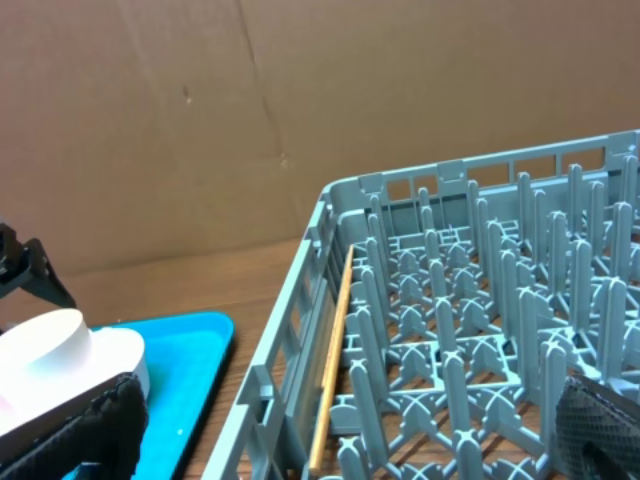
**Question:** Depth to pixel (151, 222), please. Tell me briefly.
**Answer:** Pixel (151, 222) has a depth from the camera of 670 mm.

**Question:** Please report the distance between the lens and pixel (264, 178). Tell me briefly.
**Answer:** The camera is separated from pixel (264, 178) by 614 mm.

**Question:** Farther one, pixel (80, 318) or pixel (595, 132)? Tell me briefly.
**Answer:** From the camera's viewpoint, the farther of pixel (80, 318) and pixel (595, 132) is pixel (595, 132).

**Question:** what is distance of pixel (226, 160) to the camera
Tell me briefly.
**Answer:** Looking through the camera, pixel (226, 160) is about 609 mm away.

